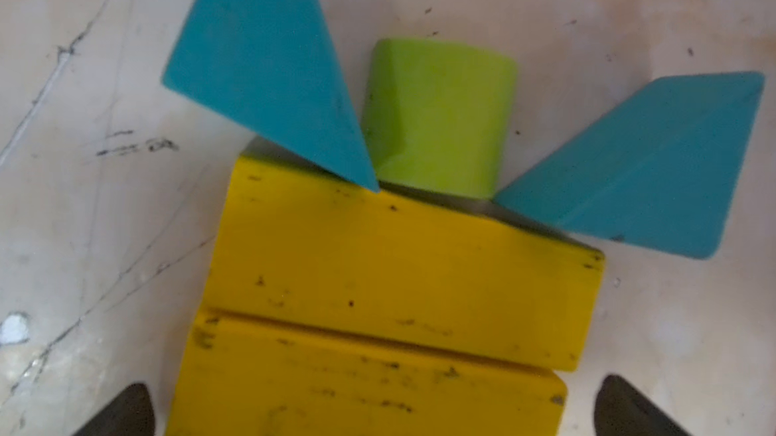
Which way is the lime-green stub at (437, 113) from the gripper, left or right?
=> right
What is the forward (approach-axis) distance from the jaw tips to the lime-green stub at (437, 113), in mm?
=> 27
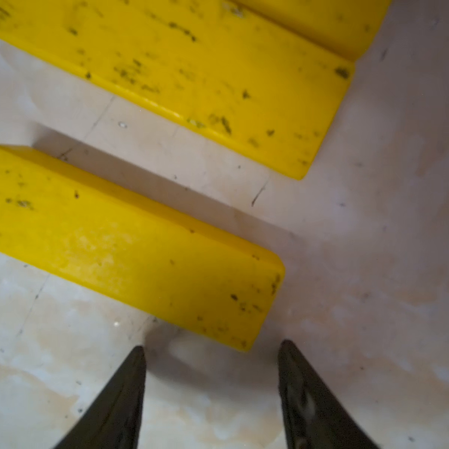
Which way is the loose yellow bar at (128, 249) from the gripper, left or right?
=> left
